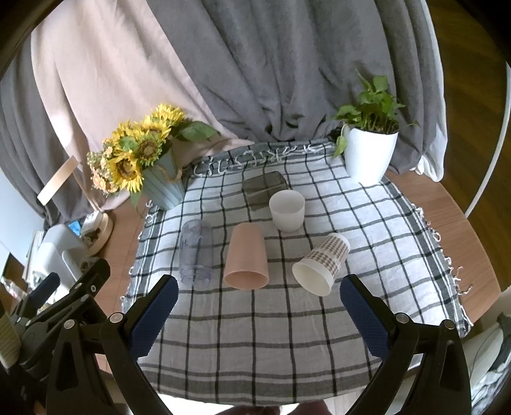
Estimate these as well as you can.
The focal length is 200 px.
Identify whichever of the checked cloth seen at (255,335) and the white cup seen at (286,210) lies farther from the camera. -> the white cup
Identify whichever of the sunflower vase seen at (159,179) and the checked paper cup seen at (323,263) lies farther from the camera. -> the sunflower vase
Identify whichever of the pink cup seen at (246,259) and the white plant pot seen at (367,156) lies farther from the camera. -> the white plant pot
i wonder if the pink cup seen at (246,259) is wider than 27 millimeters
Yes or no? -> yes
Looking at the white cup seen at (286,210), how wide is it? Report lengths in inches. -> ~2.5 inches
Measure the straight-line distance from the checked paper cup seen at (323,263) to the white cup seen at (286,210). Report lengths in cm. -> ~12.7 centimeters
